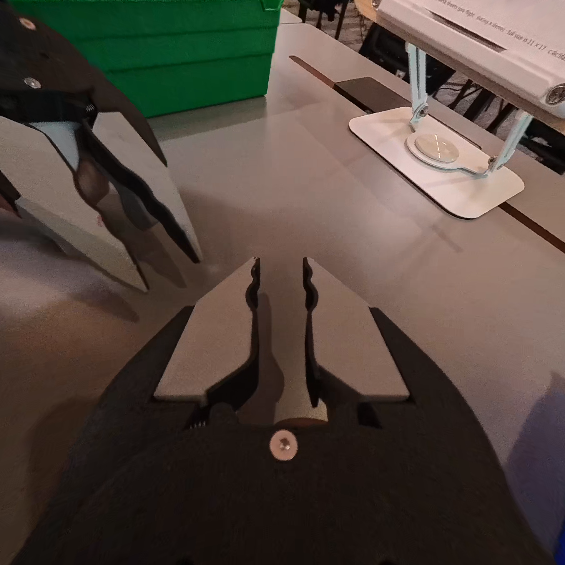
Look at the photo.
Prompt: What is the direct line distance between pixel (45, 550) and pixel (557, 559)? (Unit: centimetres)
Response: 24.7

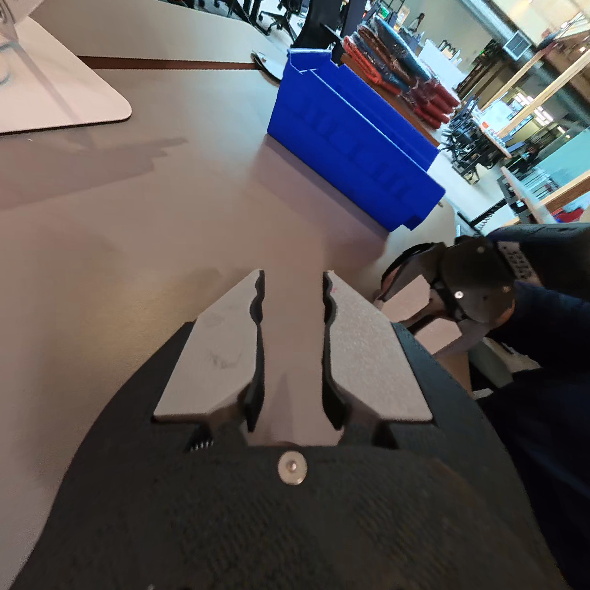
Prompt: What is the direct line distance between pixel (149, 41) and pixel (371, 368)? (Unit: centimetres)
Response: 54.1

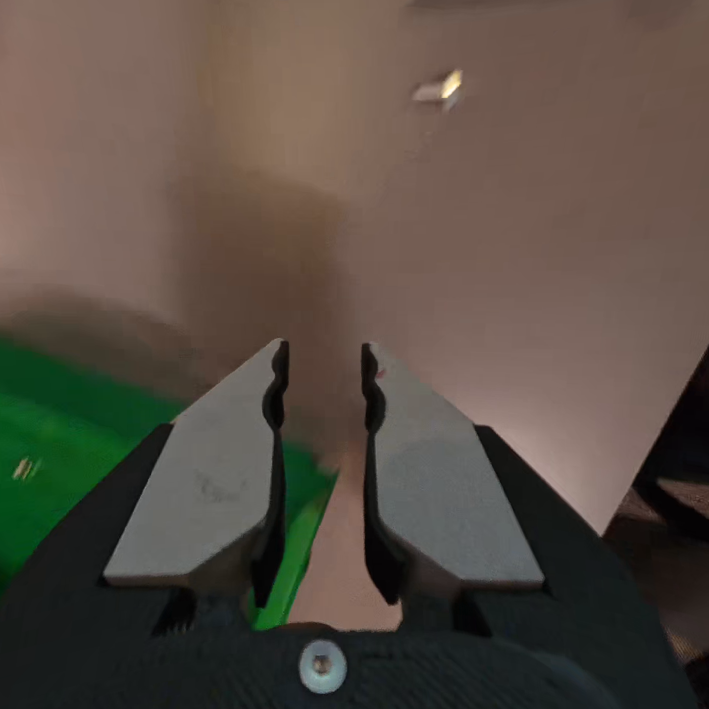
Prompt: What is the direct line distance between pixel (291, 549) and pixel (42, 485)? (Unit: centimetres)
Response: 20.3

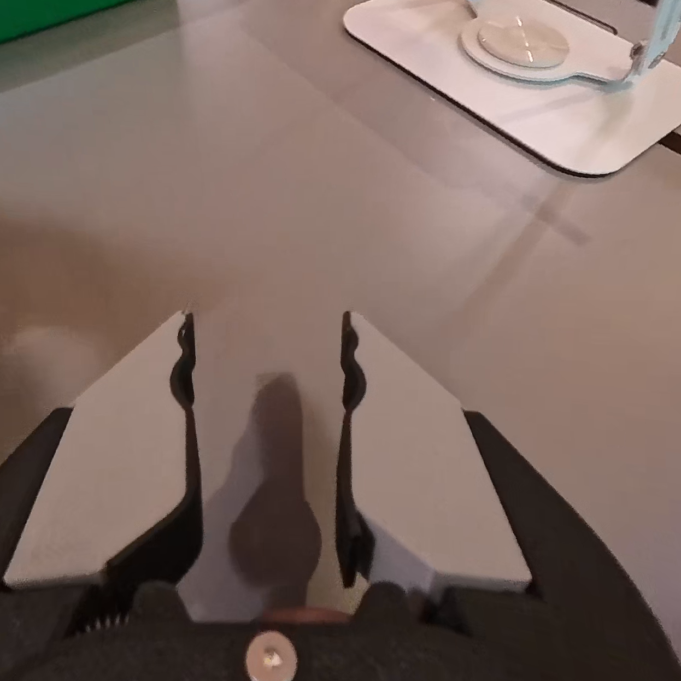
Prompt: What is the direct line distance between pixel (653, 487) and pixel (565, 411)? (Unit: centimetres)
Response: 4.0

